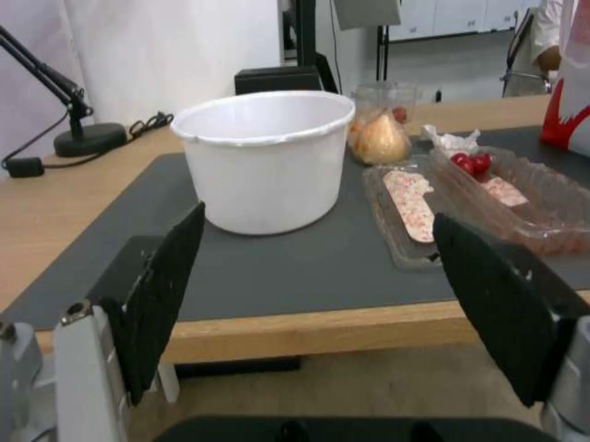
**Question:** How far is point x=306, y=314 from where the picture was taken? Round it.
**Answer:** approximately 0.26 m

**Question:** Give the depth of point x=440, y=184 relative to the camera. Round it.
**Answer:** approximately 0.40 m

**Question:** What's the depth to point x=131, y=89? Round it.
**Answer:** approximately 0.84 m

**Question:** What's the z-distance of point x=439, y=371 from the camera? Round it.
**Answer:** approximately 1.14 m

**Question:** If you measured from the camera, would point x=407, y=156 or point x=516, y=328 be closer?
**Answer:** point x=516, y=328

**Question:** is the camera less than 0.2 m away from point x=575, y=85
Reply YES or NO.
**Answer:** NO

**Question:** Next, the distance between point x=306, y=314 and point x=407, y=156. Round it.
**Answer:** approximately 0.33 m

